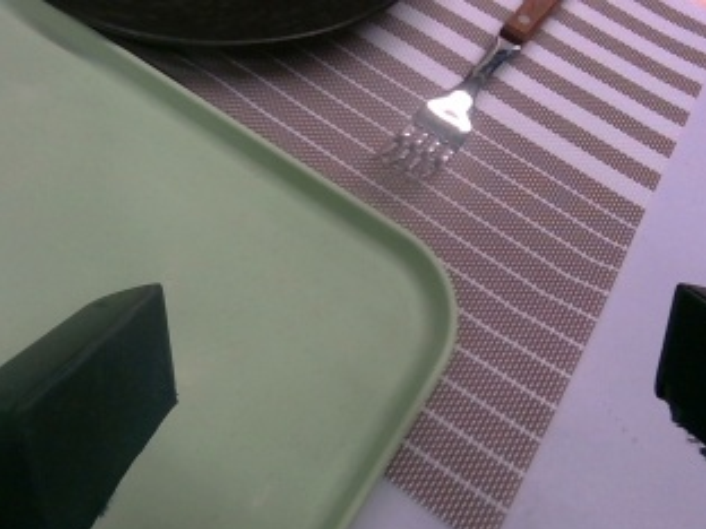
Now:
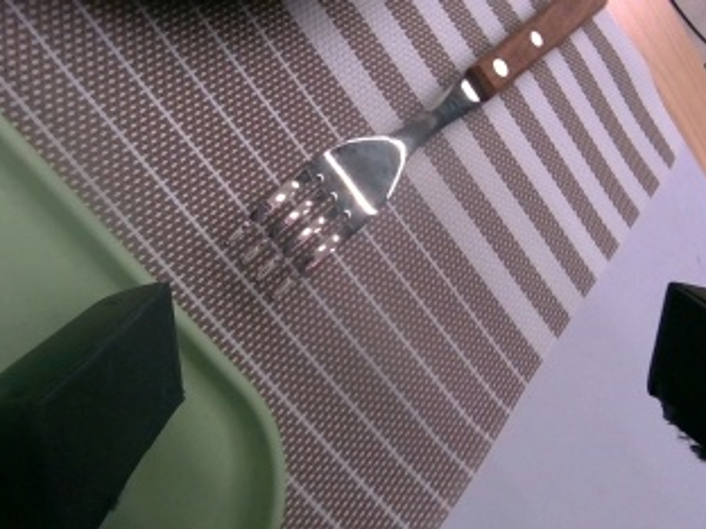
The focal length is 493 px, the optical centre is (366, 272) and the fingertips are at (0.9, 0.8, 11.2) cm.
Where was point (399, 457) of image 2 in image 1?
[524, 279]
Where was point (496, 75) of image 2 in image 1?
[521, 24]
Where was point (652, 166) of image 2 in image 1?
[701, 47]
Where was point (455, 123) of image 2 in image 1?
[505, 68]
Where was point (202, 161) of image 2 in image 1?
[346, 135]
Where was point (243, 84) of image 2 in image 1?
[356, 89]
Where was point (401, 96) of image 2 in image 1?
[460, 65]
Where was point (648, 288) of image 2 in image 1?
out of view
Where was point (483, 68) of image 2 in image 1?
[510, 24]
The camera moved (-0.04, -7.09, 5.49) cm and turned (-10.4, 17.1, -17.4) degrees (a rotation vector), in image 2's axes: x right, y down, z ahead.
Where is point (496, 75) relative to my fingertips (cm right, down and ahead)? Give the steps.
Same point in image 1: (521, 24)
Lens distortion: small
With the camera's turn undone = (521, 24) rotated by (10.4, -17.1, 17.4) degrees = (460, -36)
Shift in y = -36 - 75 = -111 px
Pixels from centre = -36 - 272 = -308 px
Depth = (focal length * move down - pixels from centre * move ahead) / shift = (493 * (-7.09) - (-308) * 5.49) / (-111) = (-3495.37 - (-1690.92)) / (-111) = -1804.45 / (-111) = 16.3 cm
Right of the camera = (x - centre x) * depth / focal length = (496 - 366) * 16.3 / 493 = 4.3 cm
Down from the camera = (y - centre y) * depth / focal length = (75 - 272) * 16.3 / 493 = -6.5 cm
From the fingertips = (right, down, depth) - fingertips = (4.3, -6.5, 16.3) - (0.9, 0.8, 11.2) = (3.4, -7.3, 5.1) cm
Between the fingers? no
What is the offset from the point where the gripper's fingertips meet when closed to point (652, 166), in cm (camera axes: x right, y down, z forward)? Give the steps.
Same point in image 1: (701, 47)
Lens distortion: small
With the camera's turn undone = (701, 47) rotated by (10.4, -17.1, 17.4) degrees = (593, 62)
Shift in y = 62 - 166 = -104 px
Pixels from centre = 62 - 272 = -210 px
Depth = (focal length * move down - pixels from centre * move ahead) / shift = (493 * (-7.09) - (-210) * 5.49) / (-104) = (-3495.37 - (-1152.9)) / (-104) = -2342.47 / (-104) = 22.5 cm
Right of the camera = (x - centre x) * depth / focal length = (652 - 366) * 22.5 / 493 = 13.1 cm
Down from the camera = (y - centre y) * depth / focal length = (166 - 272) * 22.5 / 493 = -4.8 cm
From the fingertips = (right, down, depth) - fingertips = (13.1, -4.8, 22.5) - (0.9, 0.8, 11.2) = (12.2, -5.6, 11.3) cm
Between the fingers? no
